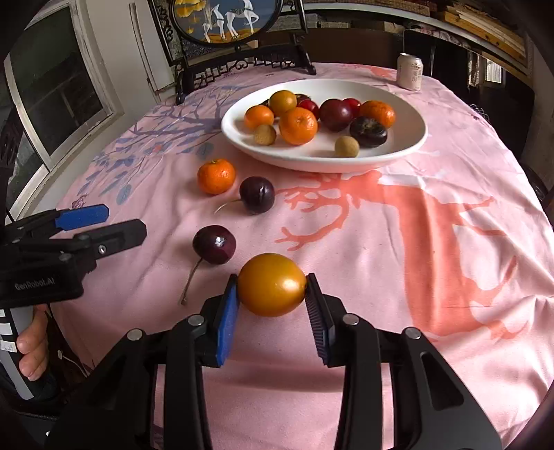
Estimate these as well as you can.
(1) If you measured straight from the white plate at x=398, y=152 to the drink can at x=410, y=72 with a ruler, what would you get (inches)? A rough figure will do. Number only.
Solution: 15
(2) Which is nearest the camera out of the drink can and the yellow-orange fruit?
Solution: yellow-orange fruit
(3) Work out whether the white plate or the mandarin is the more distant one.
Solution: mandarin
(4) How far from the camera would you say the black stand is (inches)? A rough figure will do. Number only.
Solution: 19
